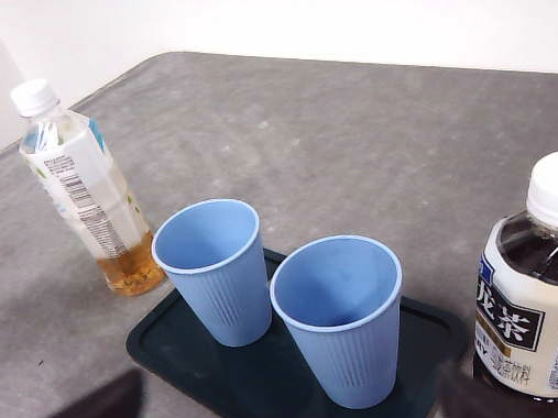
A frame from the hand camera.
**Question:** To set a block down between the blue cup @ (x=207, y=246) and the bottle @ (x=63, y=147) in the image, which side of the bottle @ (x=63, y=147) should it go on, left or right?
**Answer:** right

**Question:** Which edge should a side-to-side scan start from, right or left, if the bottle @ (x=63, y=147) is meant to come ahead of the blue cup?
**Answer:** left

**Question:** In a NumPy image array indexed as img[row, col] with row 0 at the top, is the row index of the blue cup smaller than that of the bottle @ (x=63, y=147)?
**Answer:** no

